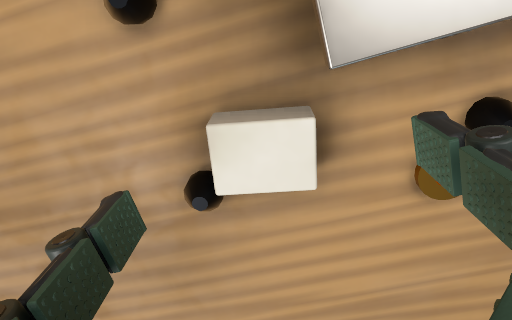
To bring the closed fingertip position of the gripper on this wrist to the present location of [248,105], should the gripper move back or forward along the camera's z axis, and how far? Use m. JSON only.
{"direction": "forward", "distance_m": 0.042}

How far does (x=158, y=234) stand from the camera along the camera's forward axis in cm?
25.1

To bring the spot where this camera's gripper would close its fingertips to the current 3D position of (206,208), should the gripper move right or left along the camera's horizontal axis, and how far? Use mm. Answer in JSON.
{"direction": "left", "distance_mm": 37}

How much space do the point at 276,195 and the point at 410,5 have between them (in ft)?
0.442

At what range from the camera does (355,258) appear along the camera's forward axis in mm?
253

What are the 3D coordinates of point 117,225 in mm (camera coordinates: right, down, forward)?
(-63, 30, 157)

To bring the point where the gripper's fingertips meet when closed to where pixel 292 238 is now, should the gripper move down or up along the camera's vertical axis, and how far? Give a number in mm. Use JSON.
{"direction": "down", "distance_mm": 48}

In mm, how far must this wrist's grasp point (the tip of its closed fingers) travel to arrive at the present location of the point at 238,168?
32

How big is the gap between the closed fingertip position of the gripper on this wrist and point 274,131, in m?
0.030

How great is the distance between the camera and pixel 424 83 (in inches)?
8.01

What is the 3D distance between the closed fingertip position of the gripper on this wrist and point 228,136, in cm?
3.6

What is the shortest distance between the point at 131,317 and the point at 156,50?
0.212 meters

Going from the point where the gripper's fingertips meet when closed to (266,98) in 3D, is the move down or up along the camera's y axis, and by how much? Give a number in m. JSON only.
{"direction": "up", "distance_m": 0.045}

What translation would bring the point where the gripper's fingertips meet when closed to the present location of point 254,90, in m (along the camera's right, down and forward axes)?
(-0.007, -0.050, 0.038)

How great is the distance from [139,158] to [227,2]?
0.365 feet

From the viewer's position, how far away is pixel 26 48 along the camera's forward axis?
0.669ft

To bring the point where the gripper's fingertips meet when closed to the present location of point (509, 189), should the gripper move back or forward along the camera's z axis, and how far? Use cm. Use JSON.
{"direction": "back", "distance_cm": 7.5}

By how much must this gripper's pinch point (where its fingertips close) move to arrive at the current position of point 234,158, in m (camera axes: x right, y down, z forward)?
(-0.018, -0.009, 0.025)

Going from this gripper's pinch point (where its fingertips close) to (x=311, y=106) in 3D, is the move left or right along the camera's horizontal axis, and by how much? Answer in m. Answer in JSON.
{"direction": "right", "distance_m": 0.028}

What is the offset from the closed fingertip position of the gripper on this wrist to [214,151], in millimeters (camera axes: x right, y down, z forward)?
(-29, -13, 24)
